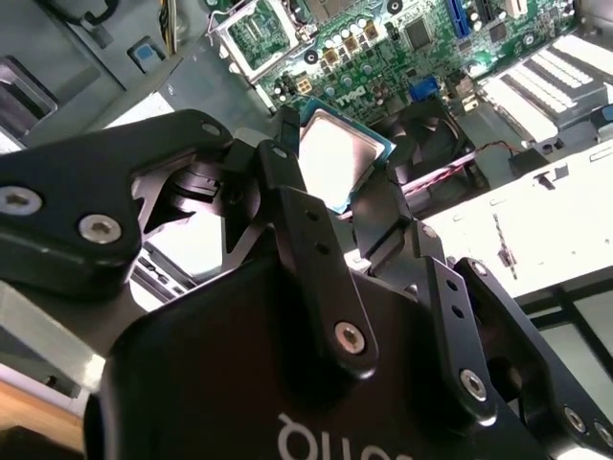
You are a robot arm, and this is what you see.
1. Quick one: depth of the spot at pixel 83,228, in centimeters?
6.5 centimeters
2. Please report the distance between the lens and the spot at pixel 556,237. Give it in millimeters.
466 millimeters
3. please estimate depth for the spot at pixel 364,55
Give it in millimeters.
314 millimeters
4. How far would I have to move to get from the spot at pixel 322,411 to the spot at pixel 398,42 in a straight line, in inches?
12.4 inches
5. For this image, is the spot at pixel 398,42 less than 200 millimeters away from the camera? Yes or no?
no
